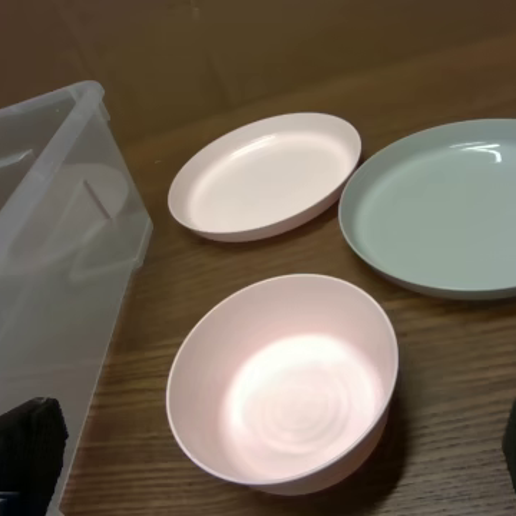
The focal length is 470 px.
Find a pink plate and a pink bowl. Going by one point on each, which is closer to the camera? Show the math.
Pink plate: pixel (258, 184), depth ~ 45.2 cm
Pink bowl: pixel (284, 377), depth ~ 28.1 cm
Depths: 28.1 < 45.2
Closer: pink bowl
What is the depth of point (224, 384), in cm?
27.5
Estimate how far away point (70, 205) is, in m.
0.313
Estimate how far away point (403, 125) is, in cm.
45.6
